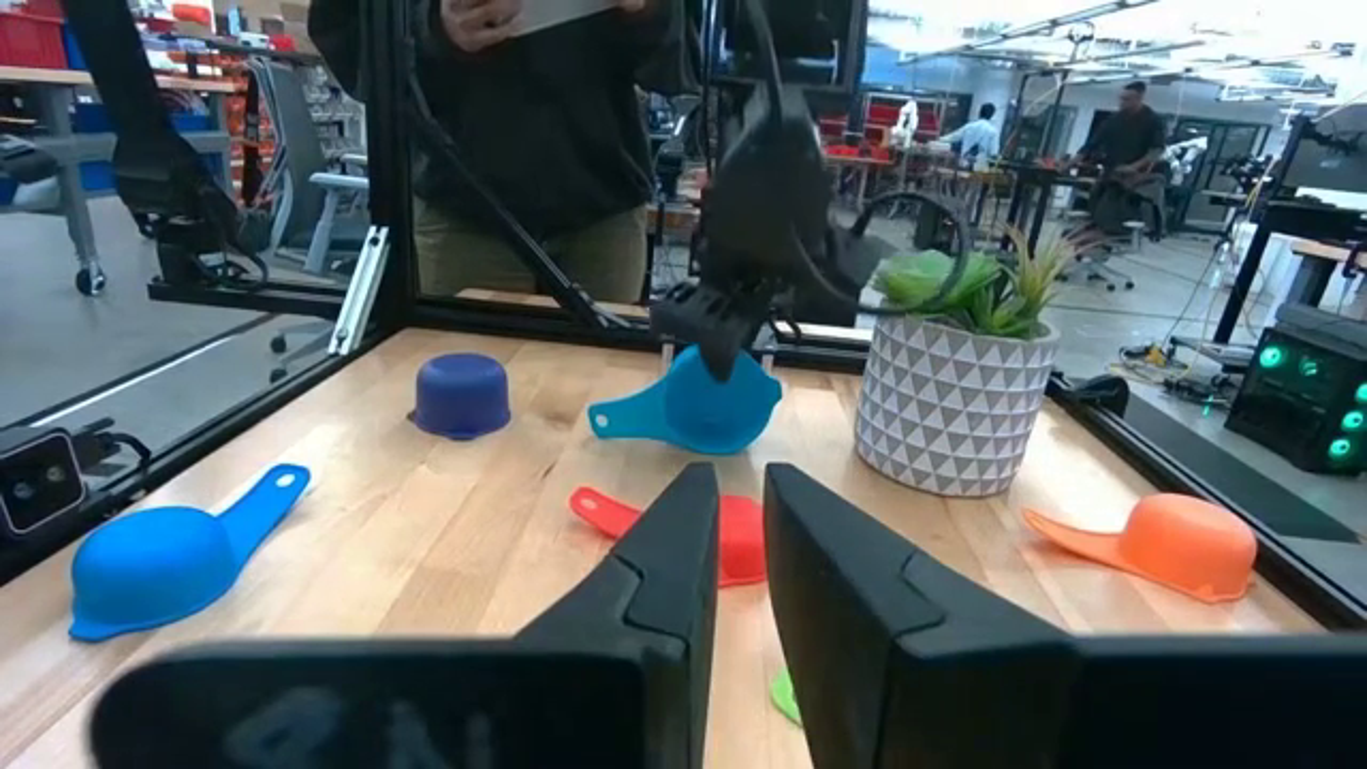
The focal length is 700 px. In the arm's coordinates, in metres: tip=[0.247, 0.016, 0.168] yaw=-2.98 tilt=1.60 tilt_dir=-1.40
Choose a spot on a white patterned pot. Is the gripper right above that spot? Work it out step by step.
White patterned pot: pixel (964, 374)
Spot straight below the gripper: below the picture
Gap right in the picture ≈ 0.190 m
Gap up in the picture ≈ 0.361 m
Picture right, in the arm's axes = (cos(yaw), sin(yaw)) = (cos(-2.98), sin(-2.98)) = (-0.987, -0.161)
Picture up, in the arm's axes = (-sin(yaw), cos(yaw)) = (0.161, -0.987)
Move = gap right · picture right + gap up · picture up = 0.190 · (-0.987, -0.161) + 0.361 · (0.161, -0.987) = (-0.129, -0.387) m
Target = tip + move = (0.247, 0.016) + (-0.129, -0.387) = (0.118, -0.371) m
Length of the move = √((-0.129)² + (-0.387)²) = 0.408 m
Lined up (within 0.02 m)? 0.408 ≥ 0.02, so no
